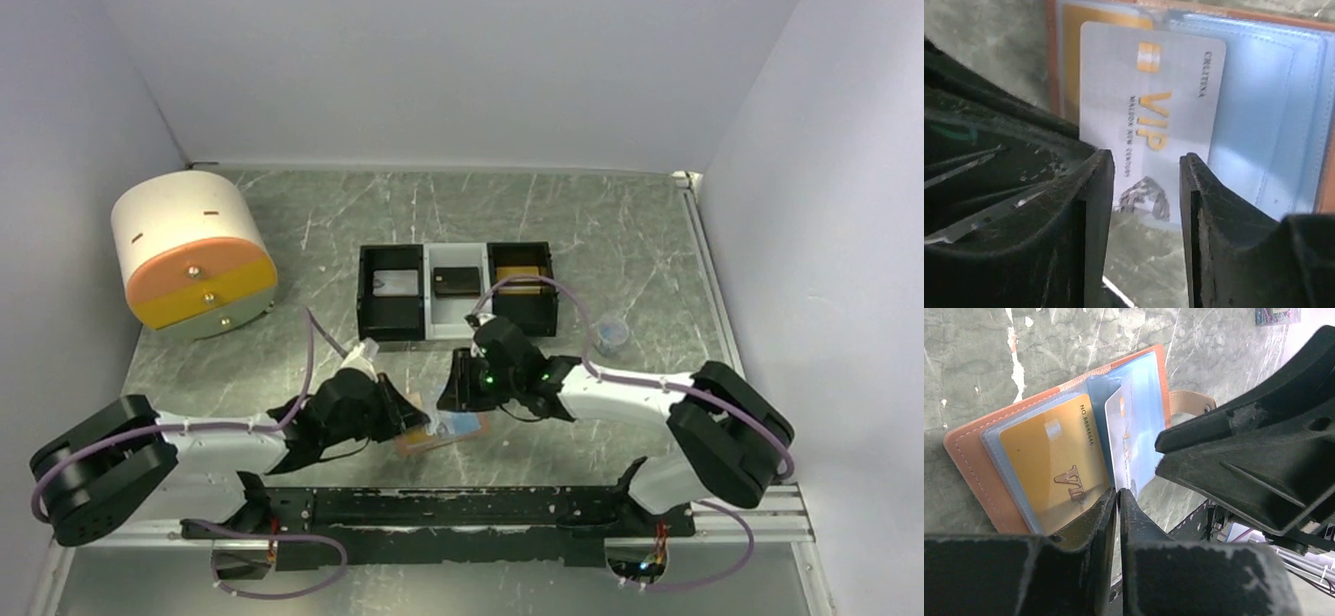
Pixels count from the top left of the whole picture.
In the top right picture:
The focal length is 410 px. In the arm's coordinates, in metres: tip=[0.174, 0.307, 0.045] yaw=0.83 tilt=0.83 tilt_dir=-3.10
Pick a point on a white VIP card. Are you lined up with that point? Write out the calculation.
White VIP card: pixel (1144, 106)
Going straight down, the gripper lands at: (1185, 137)
Offset right in the picture ≈ -0.017 m
Offset up in the picture ≈ 0.011 m
Picture right, in the arm's axes = (cos(yaw), sin(yaw)) = (cos(0.83), sin(0.83)) = (0.675, 0.738)
Picture up, in the arm's axes = (-sin(yaw), cos(yaw)) = (-0.738, 0.675)
Move = offset right * picture right + offset up * picture up = -0.017 * (0.675, 0.738) + 0.011 * (-0.738, 0.675) = (-0.020, -0.005) m
New position = tip + move = (0.174, 0.307) + (-0.020, -0.005) = (0.154, 0.302) m
Length of the move = sqrt((-0.020)^2 + (-0.005)^2) = 0.021 m
Lined up (within 0.02 m)? 0.021 >= 0.02, so no
